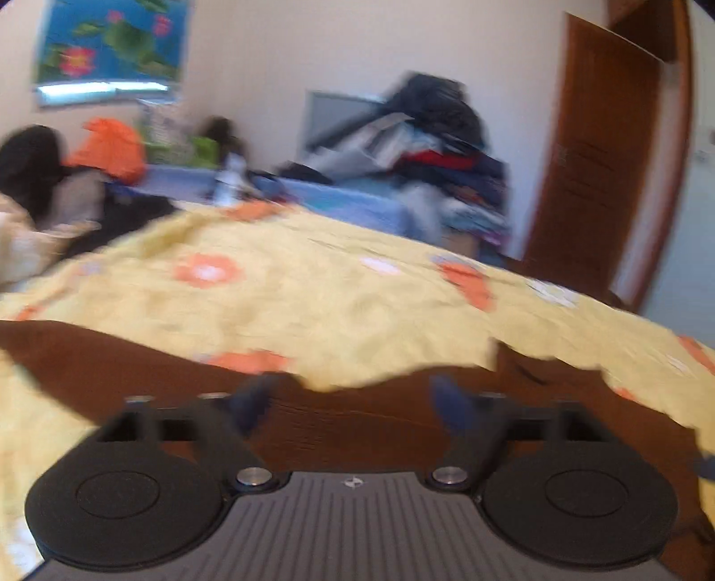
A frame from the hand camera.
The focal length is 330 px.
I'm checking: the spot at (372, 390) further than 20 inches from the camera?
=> no
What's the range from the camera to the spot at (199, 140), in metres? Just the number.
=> 2.170
